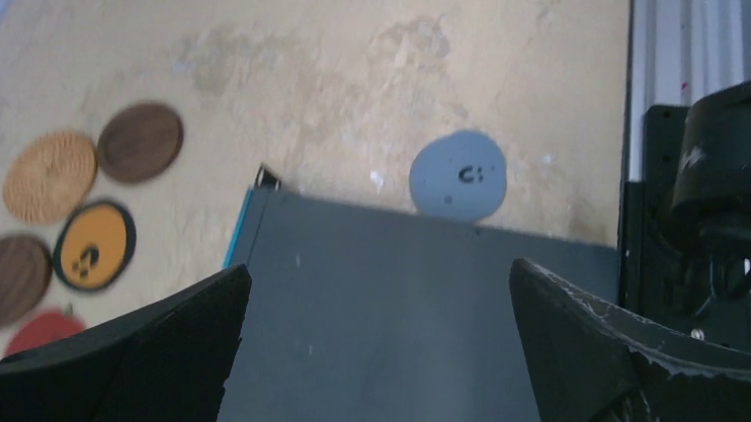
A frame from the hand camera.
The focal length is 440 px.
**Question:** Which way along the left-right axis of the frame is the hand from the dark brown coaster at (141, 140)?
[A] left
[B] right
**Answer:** [B] right

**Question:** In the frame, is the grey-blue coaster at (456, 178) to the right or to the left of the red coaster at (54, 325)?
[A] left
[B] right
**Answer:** [B] right

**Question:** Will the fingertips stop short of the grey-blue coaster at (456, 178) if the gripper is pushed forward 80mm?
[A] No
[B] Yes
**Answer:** [B] Yes

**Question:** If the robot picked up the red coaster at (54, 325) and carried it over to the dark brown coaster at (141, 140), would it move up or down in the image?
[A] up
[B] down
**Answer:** [A] up

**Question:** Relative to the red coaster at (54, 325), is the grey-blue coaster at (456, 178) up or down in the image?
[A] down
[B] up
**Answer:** [B] up

